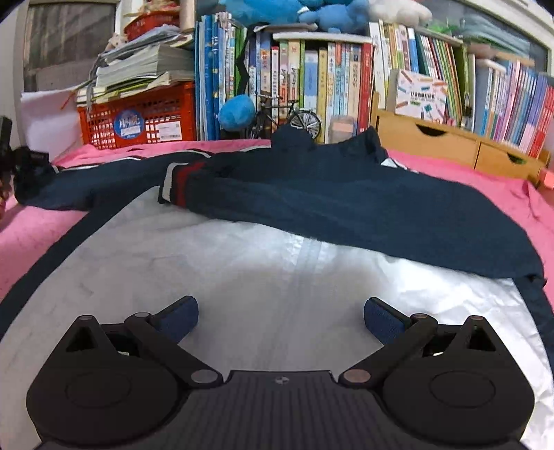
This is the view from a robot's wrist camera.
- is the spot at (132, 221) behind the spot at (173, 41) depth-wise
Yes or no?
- no
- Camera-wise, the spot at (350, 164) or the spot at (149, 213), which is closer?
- the spot at (149, 213)
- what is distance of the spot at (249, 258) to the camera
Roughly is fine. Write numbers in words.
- one hundred seventy-one millimetres
